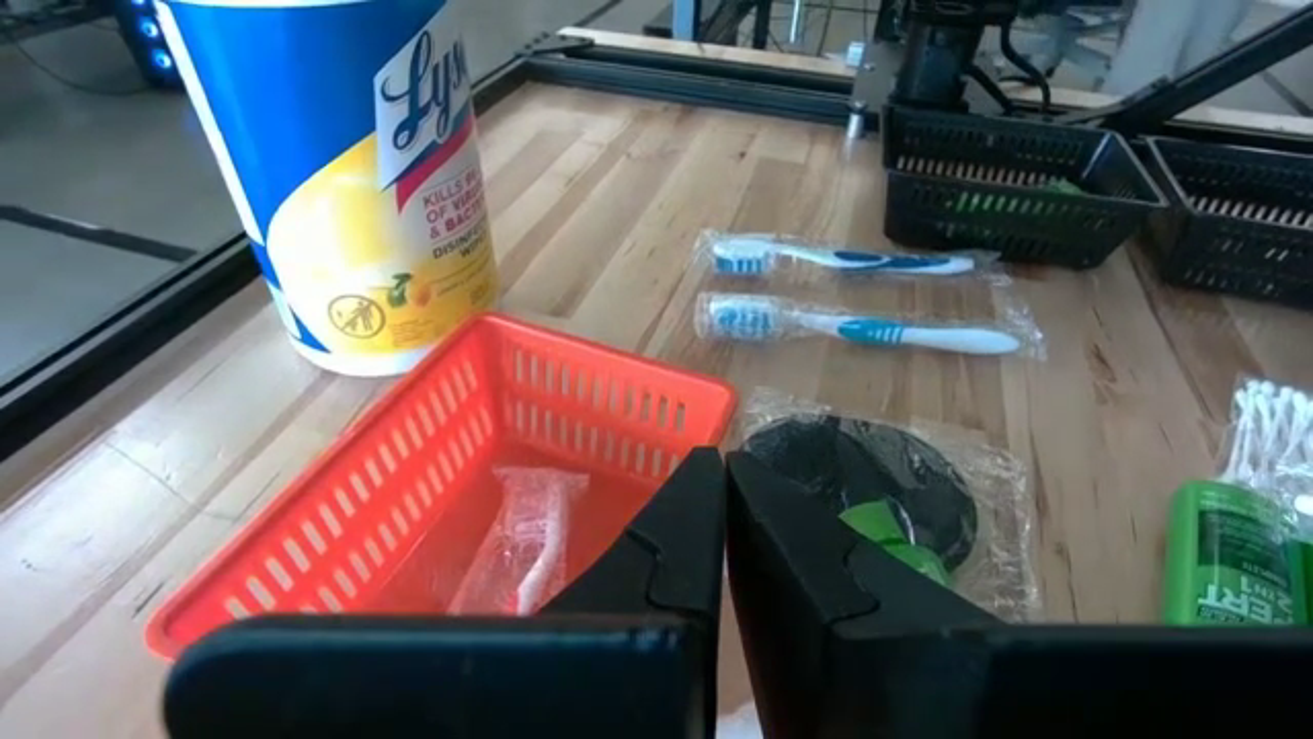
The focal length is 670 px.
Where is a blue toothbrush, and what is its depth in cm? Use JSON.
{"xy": [741, 317], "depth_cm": 35.0}
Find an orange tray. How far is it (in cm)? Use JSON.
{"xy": [522, 397], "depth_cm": 27.6}
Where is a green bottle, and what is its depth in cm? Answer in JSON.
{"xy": [1234, 555], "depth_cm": 23.0}
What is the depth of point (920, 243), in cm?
41.8
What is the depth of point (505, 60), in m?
0.620
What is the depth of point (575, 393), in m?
0.264
